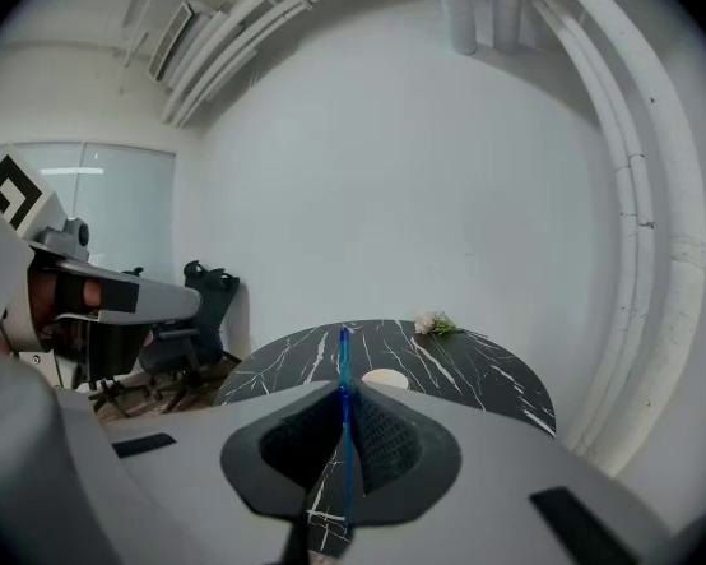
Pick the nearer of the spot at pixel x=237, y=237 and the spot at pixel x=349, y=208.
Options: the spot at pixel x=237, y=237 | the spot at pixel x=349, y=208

the spot at pixel x=349, y=208

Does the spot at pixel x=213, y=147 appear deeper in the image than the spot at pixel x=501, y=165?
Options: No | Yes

Yes

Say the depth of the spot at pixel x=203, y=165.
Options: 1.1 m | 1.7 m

1.7 m

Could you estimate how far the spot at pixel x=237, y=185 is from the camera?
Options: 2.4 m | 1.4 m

1.4 m

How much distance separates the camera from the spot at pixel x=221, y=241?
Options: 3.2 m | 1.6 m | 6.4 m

1.6 m

